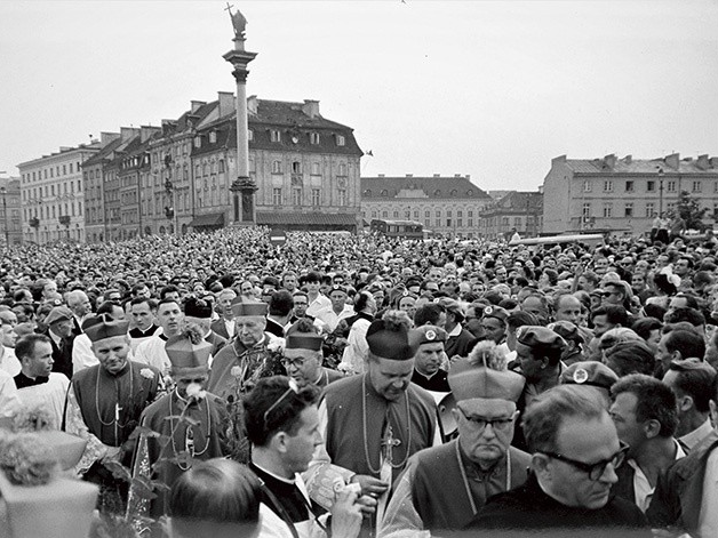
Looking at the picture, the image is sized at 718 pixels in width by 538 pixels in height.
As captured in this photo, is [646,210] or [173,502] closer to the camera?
[173,502]

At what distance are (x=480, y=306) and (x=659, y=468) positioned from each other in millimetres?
4678

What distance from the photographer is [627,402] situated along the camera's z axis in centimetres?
321

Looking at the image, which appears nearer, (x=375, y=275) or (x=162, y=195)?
(x=375, y=275)

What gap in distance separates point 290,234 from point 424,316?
29345 mm

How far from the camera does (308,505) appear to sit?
10.3ft

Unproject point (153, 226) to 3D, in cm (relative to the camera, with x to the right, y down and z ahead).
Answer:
(-2257, -465, 7371)

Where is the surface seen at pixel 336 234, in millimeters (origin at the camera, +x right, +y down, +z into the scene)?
(-1347, -2071, 40498)

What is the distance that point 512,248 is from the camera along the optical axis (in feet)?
82.8

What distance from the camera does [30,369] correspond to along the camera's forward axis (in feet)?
18.4

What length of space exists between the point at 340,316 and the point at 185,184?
203 feet

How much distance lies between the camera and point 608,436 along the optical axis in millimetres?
2392

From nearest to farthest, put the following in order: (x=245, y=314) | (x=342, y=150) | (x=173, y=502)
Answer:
(x=173, y=502), (x=245, y=314), (x=342, y=150)

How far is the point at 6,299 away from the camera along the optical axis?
33.2 ft

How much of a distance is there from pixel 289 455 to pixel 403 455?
1.15m

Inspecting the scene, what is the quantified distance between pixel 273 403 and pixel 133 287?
8873 millimetres

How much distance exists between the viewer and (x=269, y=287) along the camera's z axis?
12380 millimetres

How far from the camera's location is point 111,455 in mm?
4122

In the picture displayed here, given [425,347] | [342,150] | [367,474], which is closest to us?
[367,474]

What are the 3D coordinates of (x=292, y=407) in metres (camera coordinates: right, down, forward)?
(-0.30, 0.62, 3.01)

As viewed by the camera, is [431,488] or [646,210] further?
[646,210]

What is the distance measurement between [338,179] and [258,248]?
43315 millimetres

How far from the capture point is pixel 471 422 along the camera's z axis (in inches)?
118
